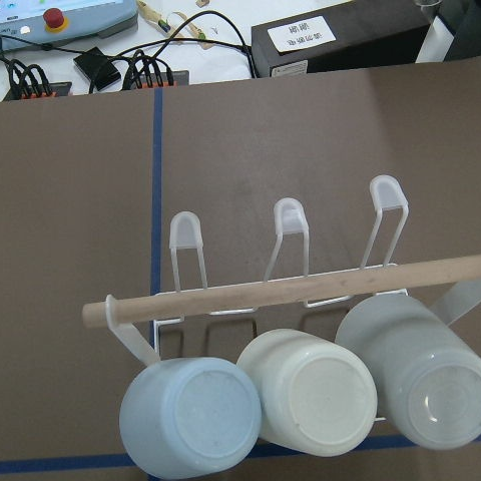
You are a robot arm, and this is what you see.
Input: If the photo were mistakenly rotated 180 degrees and then flipped left-to-right, which side of centre would the cup be on, left or right?
(A) left (B) right
Output: B
Input: Someone sees this photo directly on a screen. Which half, left or right, should they look at to find the cup?
(A) left (B) right
Output: B
